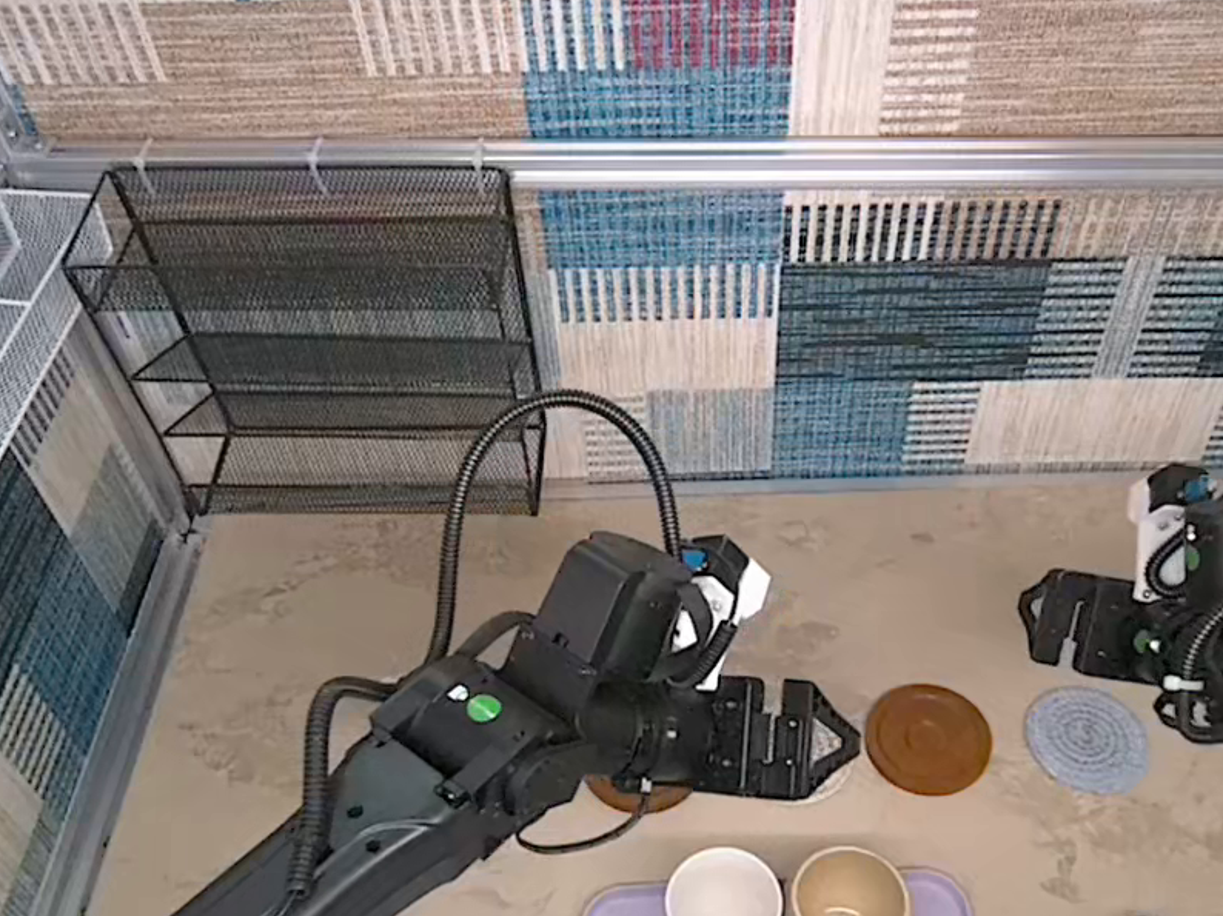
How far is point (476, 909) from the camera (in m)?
0.94
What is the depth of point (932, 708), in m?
1.05
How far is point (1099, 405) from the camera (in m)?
1.21
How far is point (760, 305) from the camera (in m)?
1.11
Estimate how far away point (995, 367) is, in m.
1.17
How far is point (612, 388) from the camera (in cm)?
117.3
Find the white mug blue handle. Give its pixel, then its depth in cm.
(720, 904), 88.8 cm
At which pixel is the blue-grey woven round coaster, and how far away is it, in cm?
(1086, 738), 102.6 cm
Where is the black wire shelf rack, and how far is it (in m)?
(355, 348), 1.133 m
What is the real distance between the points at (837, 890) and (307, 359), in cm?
70.1
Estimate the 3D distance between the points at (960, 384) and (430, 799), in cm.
84.3
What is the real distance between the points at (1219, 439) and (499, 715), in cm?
97.5
